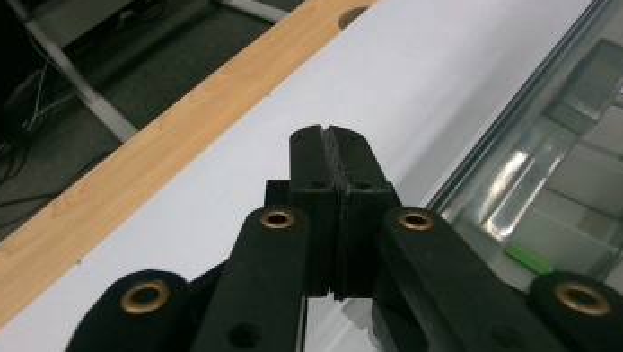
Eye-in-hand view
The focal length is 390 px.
Need to know if the surface at (553, 24) is further from the camera than the lid at (537, 96).
A. No B. Yes
B. Yes
distance from the surface at (2, 275) to the lid at (537, 96)?
A. 19.4 cm B. 38.5 cm C. 9.8 cm D. 76.4 cm
B. 38.5 cm
Would you say the surface at (8, 132) is behind the surface at (162, 166), depth-wise, from the camera's view?
A. No B. Yes
B. Yes
Hey, which is nearer the camera, the surface at (552, 309) or the surface at (236, 160)?
A. the surface at (236, 160) B. the surface at (552, 309)
B. the surface at (552, 309)
How far away from the viewer does the surface at (47, 259) sit?
A. 7.7 cm B. 15.4 cm C. 30.8 cm
C. 30.8 cm
Distance of the surface at (2, 275) from the lens?
A. 15.3 cm B. 30.6 cm
B. 30.6 cm
